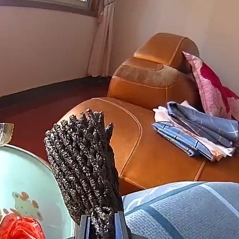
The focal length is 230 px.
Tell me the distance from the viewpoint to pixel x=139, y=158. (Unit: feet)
2.7 ft
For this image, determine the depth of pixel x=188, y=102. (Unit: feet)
4.2 ft
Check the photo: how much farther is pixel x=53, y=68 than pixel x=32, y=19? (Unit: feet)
1.6 ft
